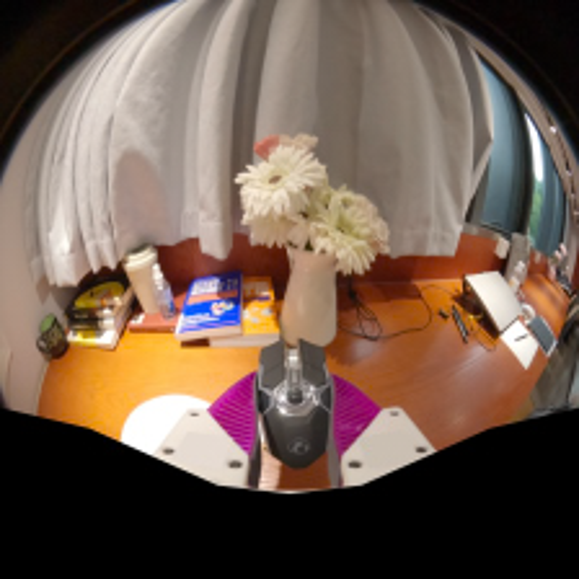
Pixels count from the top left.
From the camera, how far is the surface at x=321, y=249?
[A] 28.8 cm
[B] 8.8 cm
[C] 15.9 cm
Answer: [A]
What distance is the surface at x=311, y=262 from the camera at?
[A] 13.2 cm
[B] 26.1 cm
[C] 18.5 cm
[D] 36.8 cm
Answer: [D]
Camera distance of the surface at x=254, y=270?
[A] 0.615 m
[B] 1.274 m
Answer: [A]
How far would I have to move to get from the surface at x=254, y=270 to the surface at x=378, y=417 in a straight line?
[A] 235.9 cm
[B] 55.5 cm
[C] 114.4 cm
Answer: [B]
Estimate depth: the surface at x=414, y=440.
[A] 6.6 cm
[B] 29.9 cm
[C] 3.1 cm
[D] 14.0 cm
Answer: [A]
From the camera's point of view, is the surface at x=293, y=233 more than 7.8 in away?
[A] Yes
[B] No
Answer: [A]
